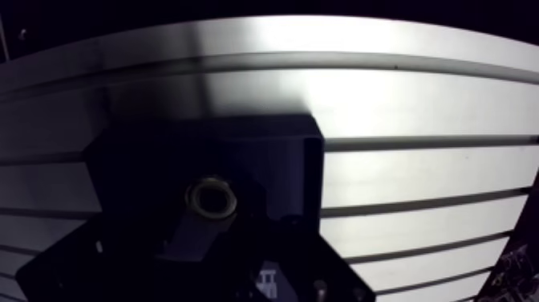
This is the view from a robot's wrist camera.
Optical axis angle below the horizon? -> around 64 degrees
